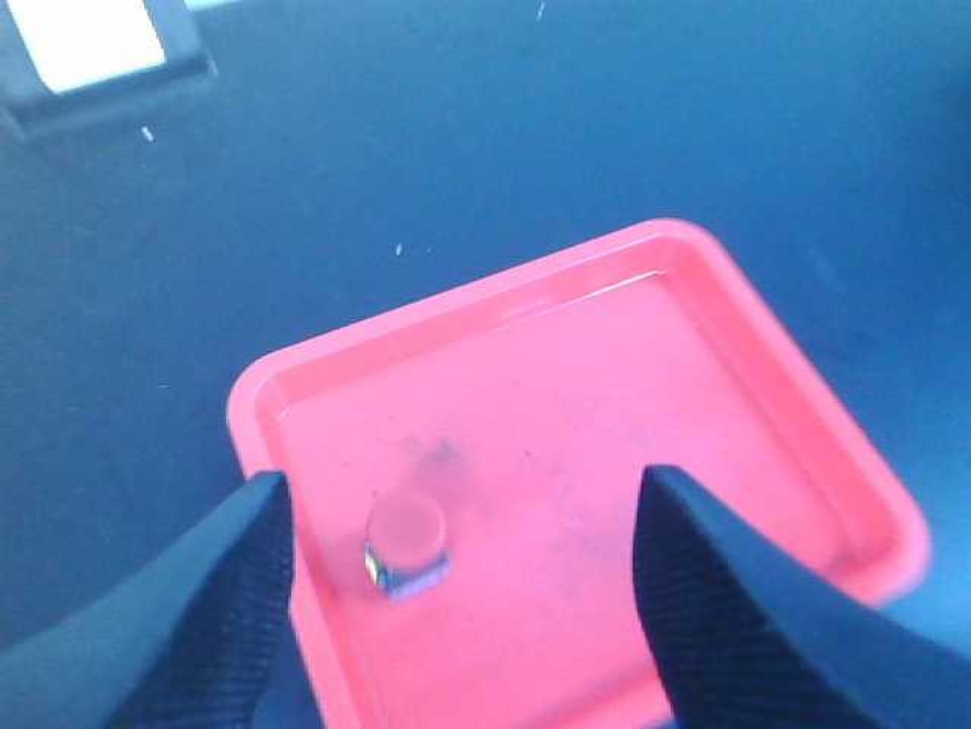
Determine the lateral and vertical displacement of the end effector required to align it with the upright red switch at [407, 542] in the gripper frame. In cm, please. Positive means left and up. +2.7, -14.7
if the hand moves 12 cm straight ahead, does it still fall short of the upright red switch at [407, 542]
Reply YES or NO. YES
